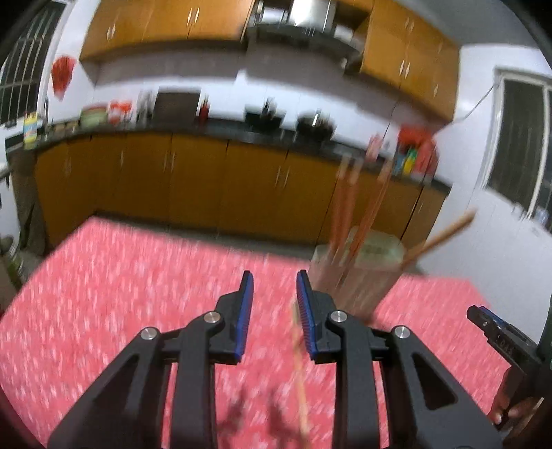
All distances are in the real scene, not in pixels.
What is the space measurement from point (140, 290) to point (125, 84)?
2.179 m

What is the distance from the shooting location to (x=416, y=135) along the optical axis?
62.21 inches

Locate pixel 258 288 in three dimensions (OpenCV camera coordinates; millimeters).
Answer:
(-30, 109, 357)

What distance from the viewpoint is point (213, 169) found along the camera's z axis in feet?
4.223

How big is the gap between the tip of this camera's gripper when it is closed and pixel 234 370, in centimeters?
17.7

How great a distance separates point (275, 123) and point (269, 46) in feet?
2.663

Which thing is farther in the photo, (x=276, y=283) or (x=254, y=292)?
(x=276, y=283)

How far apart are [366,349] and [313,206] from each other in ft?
4.727

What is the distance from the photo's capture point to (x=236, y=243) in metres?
1.536

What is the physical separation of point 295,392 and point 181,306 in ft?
0.664

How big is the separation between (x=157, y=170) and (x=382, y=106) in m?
2.034

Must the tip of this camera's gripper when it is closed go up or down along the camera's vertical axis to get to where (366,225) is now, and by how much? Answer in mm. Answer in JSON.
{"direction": "up", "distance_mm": 34}

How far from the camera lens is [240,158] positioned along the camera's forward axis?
126.8 cm

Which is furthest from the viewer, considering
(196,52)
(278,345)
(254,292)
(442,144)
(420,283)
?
(442,144)

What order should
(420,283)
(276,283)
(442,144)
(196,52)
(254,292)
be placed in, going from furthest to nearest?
(442,144)
(196,52)
(420,283)
(276,283)
(254,292)

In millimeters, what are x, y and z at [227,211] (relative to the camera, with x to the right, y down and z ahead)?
(-332, -96, 1445)

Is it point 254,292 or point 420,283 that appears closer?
point 254,292

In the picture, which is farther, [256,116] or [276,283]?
[256,116]

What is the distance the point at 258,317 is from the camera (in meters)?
0.303

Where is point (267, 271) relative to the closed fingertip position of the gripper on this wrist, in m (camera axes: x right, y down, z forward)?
(-0.016, 0.053, 0.270)

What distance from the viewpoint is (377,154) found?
1750mm

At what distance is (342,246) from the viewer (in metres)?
0.219

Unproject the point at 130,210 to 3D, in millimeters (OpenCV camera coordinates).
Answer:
(-1124, -113, 1370)

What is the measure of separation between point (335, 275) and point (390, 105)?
2.129 m

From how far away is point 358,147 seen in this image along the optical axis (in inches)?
71.59

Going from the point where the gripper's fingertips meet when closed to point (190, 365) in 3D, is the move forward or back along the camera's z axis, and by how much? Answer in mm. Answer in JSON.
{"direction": "back", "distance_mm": 77}

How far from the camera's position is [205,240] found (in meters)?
1.483
